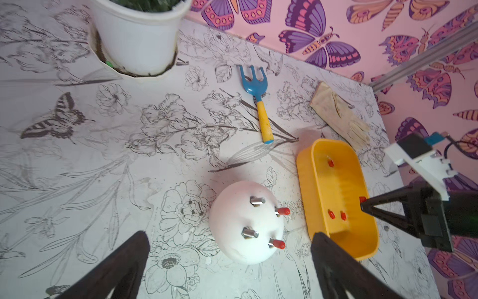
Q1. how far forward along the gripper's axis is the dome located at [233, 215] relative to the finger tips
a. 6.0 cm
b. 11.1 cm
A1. b.

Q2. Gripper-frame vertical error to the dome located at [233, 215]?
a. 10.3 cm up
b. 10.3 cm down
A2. b.

